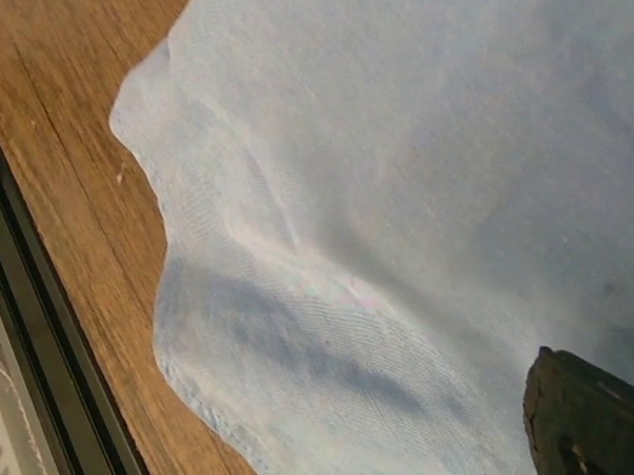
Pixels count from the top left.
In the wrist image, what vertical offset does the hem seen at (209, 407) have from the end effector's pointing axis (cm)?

down 6.5 centimeters

